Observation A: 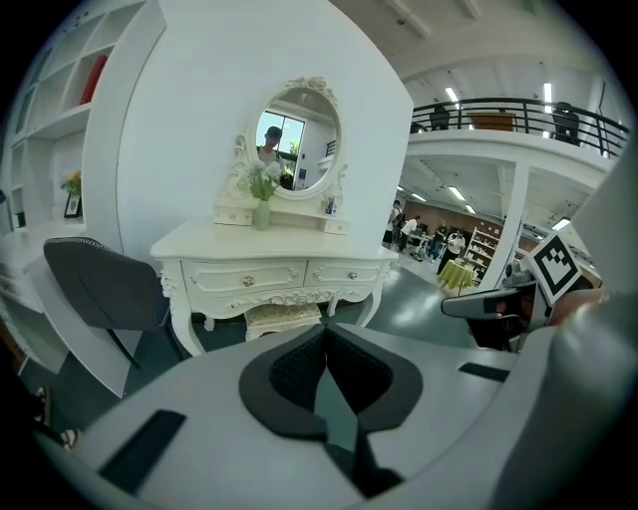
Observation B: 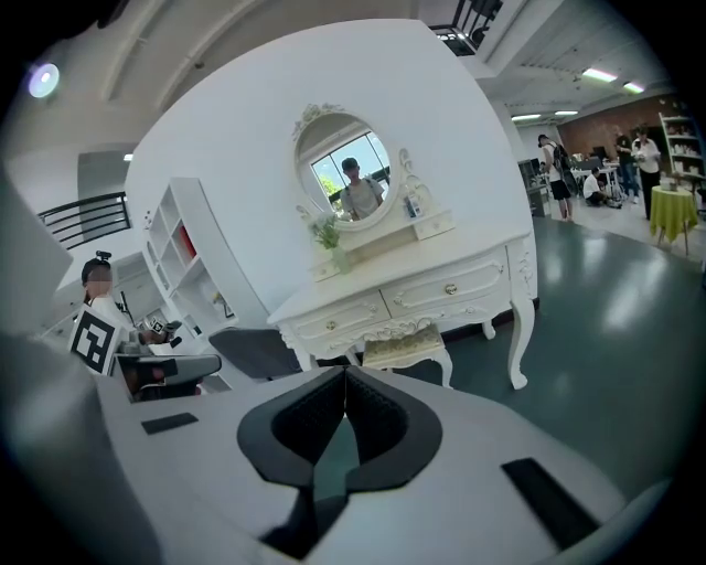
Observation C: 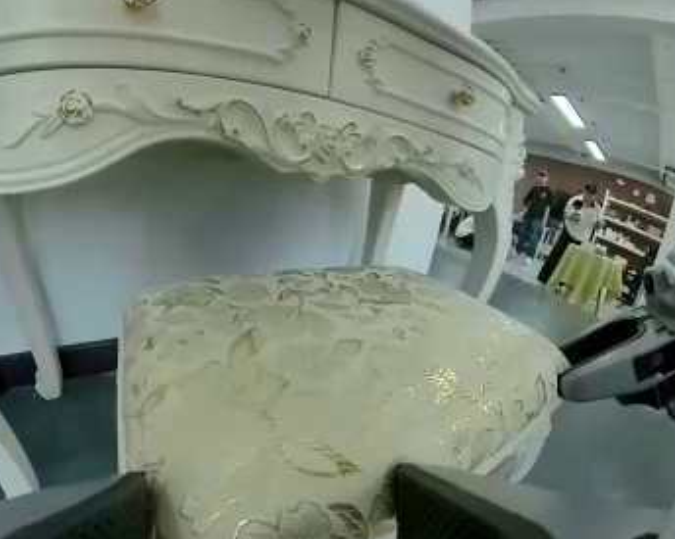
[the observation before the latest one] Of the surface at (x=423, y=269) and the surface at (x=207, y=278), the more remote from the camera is the surface at (x=207, y=278).
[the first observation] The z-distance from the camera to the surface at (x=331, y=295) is 0.6 metres.
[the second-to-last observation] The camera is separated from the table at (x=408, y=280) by 0.5 metres.
